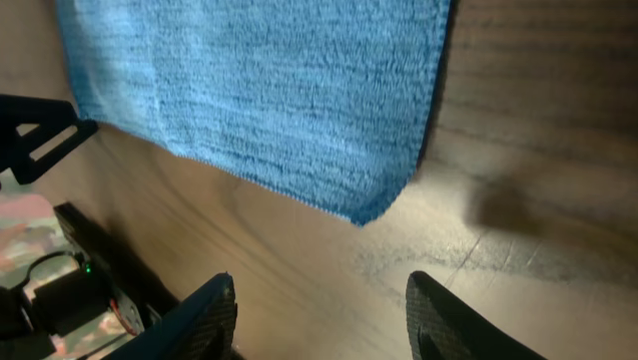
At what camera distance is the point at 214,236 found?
221mm

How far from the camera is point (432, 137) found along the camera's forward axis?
0.102 metres

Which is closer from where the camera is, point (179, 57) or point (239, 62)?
point (239, 62)

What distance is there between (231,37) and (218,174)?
0.080 metres

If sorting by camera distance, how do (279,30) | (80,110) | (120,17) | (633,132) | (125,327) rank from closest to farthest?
(633,132), (279,30), (120,17), (80,110), (125,327)

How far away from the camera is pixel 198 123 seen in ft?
0.575

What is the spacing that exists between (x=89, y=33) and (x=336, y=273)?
0.781 ft

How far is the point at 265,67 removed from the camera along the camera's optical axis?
13.2cm

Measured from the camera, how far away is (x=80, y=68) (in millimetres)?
257

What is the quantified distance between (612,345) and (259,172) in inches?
5.41

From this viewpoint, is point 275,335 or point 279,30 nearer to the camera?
point 279,30

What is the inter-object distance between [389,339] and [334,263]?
42 millimetres

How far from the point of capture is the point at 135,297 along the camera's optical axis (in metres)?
0.333

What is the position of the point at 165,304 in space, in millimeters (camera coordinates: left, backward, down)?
(157, -331, 128)

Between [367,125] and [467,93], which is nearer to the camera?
[467,93]

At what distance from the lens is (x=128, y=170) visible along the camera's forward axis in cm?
28.3

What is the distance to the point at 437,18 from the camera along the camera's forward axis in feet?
0.289

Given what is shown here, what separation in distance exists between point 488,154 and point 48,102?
27.6cm

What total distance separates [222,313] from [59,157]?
0.297 metres

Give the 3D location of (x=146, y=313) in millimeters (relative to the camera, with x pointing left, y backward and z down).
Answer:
(179, -335, 139)

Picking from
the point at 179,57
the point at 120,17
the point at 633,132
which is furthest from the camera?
the point at 120,17

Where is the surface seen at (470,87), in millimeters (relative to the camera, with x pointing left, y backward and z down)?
(-42, -90, -26)

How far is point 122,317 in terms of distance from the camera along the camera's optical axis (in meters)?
0.370
